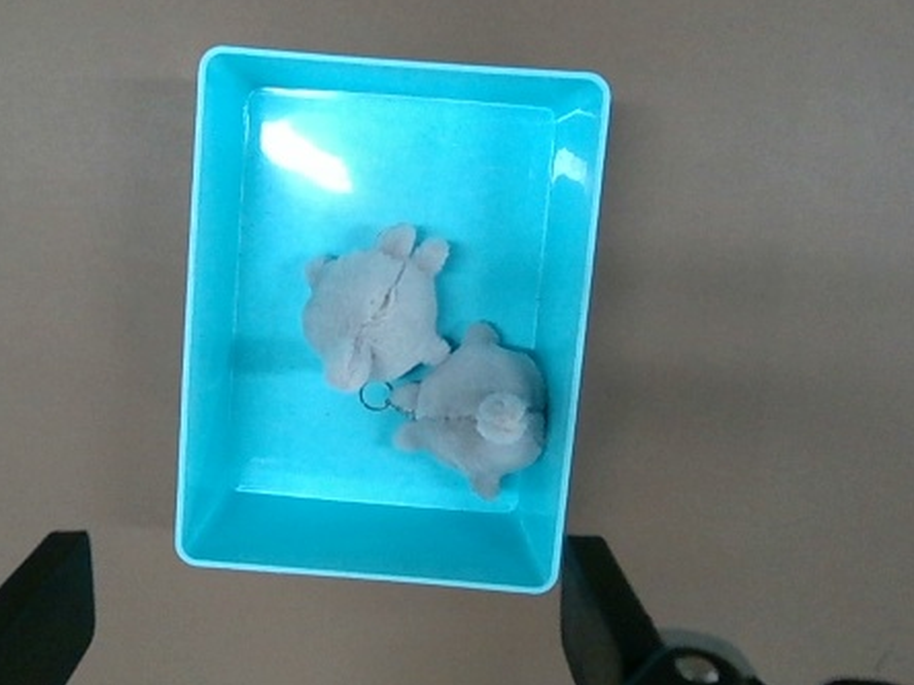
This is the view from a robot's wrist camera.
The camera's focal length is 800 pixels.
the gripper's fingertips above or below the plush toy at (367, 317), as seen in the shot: Below
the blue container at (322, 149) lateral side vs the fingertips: Left
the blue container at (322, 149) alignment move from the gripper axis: 3.0 cm to the left; 12.0 cm up
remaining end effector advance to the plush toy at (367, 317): 36.2 cm
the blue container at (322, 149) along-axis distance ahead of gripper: 41.8 cm
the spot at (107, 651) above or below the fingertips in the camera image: Below
